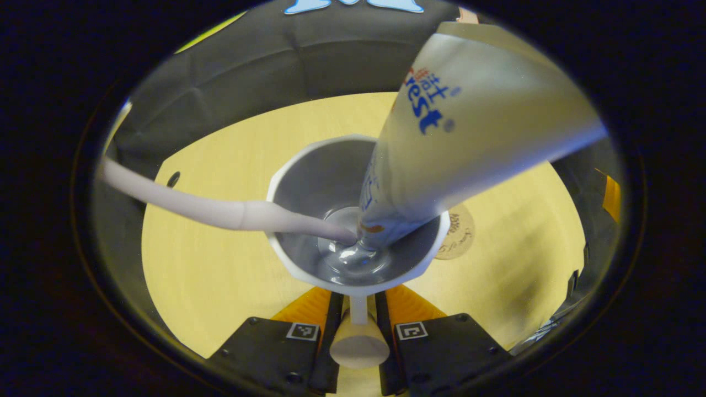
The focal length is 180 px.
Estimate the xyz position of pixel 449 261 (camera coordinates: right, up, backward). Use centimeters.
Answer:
(11.9, -8.4, -18.1)

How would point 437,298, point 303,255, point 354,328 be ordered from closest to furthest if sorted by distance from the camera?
1. point 354,328
2. point 303,255
3. point 437,298

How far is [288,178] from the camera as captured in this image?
82 mm

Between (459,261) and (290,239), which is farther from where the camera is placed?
(459,261)

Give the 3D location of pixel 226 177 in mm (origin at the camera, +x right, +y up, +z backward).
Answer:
(-214, 47, -242)

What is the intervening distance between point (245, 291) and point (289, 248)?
180 mm

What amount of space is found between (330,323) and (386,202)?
8.1 cm

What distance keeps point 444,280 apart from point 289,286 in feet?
0.607

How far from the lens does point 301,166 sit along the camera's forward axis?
3.38 inches

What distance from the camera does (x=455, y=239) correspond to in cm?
18.7

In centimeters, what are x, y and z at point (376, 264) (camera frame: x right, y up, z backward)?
(1.9, -5.8, -13.5)

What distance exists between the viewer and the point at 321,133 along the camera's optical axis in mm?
281

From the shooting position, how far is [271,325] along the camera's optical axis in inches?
2.51

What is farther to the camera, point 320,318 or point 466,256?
point 466,256

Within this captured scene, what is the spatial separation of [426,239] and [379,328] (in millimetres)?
60

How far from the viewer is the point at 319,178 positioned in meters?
0.103

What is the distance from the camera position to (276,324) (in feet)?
0.213

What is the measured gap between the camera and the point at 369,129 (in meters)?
0.284

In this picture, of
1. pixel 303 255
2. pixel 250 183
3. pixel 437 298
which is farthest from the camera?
pixel 250 183

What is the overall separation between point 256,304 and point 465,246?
27.9 cm

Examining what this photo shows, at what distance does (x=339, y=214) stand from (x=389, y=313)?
0.307ft

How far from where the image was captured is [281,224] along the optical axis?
0.211 feet

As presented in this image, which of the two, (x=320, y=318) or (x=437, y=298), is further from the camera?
(x=437, y=298)
